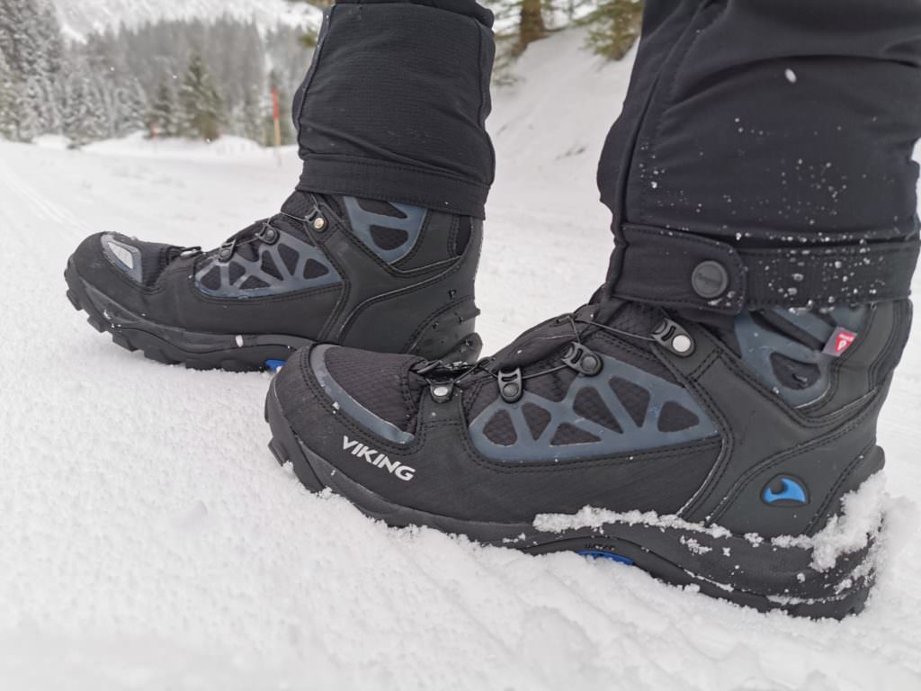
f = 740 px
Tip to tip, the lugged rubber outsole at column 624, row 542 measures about 11.4 inches.
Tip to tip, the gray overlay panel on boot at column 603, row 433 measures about 4.4 inches.
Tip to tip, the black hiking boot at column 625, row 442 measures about 11.5 inches.
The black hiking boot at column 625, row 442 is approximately 4.8 inches in width.
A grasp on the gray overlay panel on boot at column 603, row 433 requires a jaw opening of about 1.9 inches.
